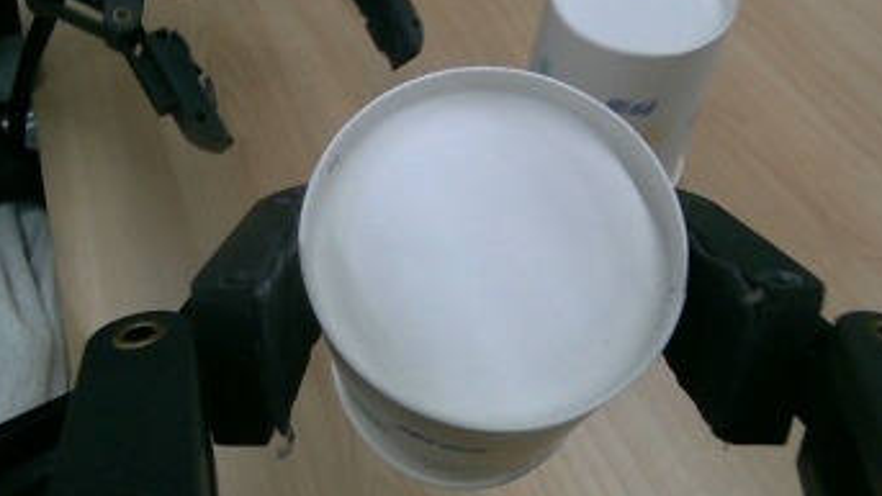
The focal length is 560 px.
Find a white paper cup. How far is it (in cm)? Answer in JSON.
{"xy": [641, 8], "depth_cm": 16.5}
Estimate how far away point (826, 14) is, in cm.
38.9
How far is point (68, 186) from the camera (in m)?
0.358
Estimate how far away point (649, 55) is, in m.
0.156
